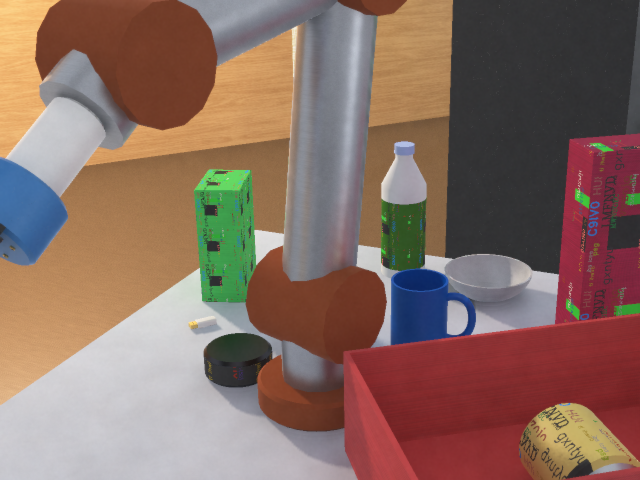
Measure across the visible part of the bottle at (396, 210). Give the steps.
True size ≈ 6.6 cm
Edges: (381, 210), (425, 210)
Size in the image = 425 - 381 = 44 px
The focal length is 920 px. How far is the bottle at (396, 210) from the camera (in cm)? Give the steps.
Depth = focal length * true size / size in the image = 920 * 6.6 / 44 = 138.0 cm
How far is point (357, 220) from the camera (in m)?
1.00
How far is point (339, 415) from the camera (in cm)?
101.9
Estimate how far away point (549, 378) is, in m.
1.01
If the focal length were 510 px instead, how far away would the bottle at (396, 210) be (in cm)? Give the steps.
Depth = focal length * true size / size in the image = 510 * 6.6 / 44 = 76.5 cm
